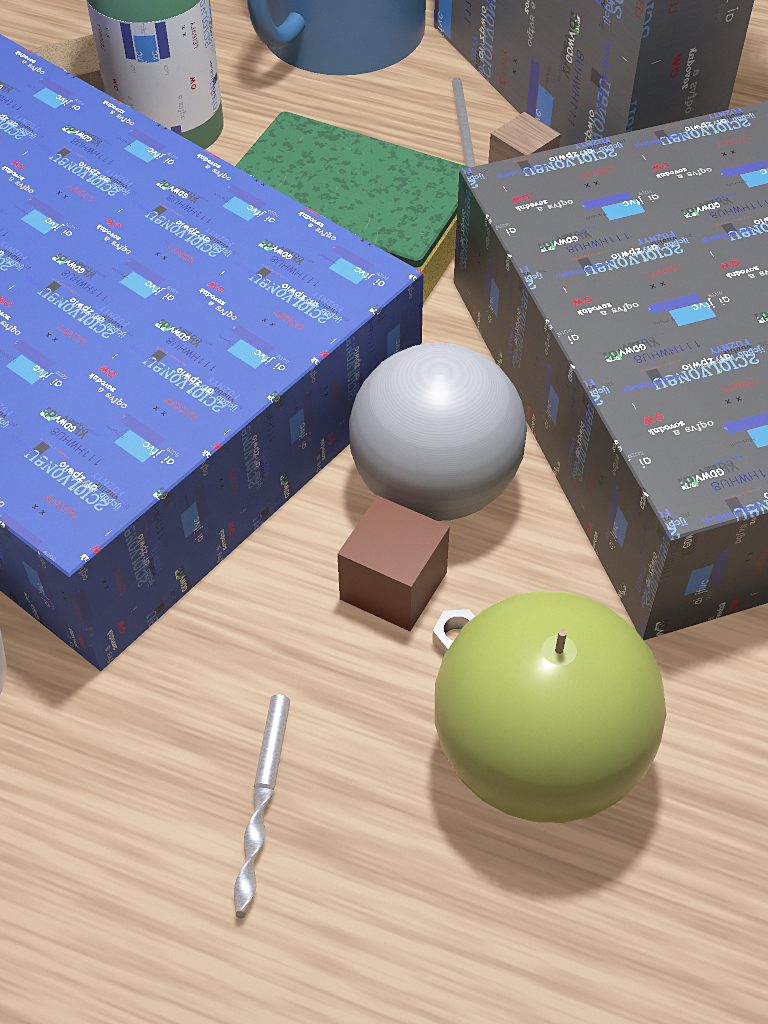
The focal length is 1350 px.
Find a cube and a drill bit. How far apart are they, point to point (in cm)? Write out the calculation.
Cube: at (393, 562), depth: about 47.8 cm
Drill bit: at (261, 799), depth: about 45.0 cm
Difference across the image: about 8.9 cm
Depth difference = 47.8 - 45.0 = 2.8 cm
Straight-line distance = sqrt(difference across the image^2 + depth difference^2) = sqrt(8.9^2 + 2.8^2) = 9.3 cm
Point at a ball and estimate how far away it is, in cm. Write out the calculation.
Pixel: (438, 430)
Edge pixels: (357, 394), (520, 462)
Size in the image = sqrt((520 - 357)^2 + (462 - 394)^2) = 177 px
Physical size: about 6.4 cm
Distance from the camera = focal length * physical size / size in the image = 1350 * 6.4 / 177 = 48.8 cm
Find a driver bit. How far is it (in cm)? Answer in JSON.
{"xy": [463, 122], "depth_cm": 66.6}
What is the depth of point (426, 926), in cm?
43.0
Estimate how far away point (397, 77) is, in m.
0.70
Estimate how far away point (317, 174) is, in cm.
60.2
